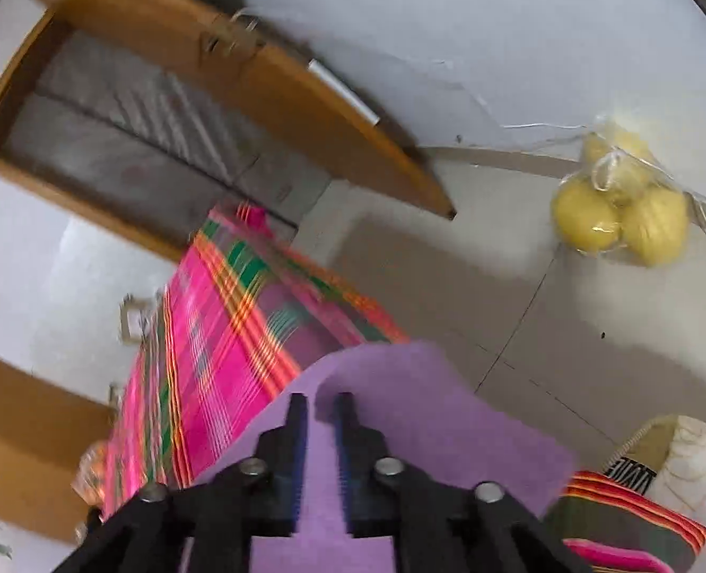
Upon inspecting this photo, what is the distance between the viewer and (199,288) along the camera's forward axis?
0.395m

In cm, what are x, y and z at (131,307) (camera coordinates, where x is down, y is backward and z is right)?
(7.7, -124.5, -101.4)

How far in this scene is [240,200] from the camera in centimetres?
173.5

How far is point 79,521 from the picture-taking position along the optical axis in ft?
2.834

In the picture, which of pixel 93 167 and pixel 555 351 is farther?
pixel 93 167

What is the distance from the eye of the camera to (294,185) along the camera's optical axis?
186.4 centimetres

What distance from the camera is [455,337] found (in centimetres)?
89.5

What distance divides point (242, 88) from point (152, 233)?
825 mm

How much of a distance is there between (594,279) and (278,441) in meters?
0.824

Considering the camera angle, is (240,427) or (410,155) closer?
(240,427)

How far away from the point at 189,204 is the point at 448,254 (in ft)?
4.476

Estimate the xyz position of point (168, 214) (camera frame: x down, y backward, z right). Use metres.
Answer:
(-0.415, -1.537, -0.984)

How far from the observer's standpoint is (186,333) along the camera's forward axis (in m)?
0.356

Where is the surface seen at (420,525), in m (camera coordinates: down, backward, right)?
(0.049, -0.054, 0.015)

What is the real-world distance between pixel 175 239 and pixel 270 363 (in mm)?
1636

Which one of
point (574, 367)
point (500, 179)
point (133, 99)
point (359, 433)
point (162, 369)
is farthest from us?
point (133, 99)

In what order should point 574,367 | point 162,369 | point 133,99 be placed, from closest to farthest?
point 162,369, point 574,367, point 133,99

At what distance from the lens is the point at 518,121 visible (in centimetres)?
67.4

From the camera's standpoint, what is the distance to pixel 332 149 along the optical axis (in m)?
1.224

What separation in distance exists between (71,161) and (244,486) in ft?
6.376

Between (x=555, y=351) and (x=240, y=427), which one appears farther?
(x=555, y=351)

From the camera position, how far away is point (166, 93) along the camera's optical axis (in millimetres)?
1312

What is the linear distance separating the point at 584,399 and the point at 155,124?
206.1 cm
